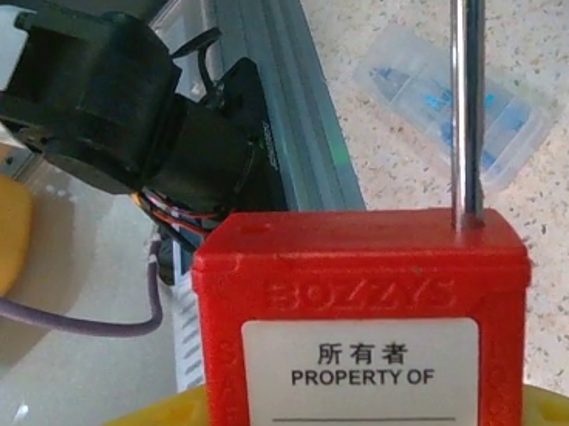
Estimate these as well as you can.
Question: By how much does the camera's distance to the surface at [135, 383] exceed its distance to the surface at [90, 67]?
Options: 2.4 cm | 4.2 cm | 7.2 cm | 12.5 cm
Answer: 12.5 cm

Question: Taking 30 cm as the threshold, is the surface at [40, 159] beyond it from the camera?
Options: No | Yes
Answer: Yes

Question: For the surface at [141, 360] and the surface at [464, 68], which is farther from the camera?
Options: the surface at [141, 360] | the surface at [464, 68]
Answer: the surface at [141, 360]

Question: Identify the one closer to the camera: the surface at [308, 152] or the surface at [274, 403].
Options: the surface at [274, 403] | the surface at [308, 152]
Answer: the surface at [274, 403]

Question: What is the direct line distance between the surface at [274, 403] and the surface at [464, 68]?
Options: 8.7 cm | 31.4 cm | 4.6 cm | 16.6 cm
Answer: 4.6 cm

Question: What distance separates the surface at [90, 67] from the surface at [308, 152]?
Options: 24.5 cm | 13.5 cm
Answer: 13.5 cm

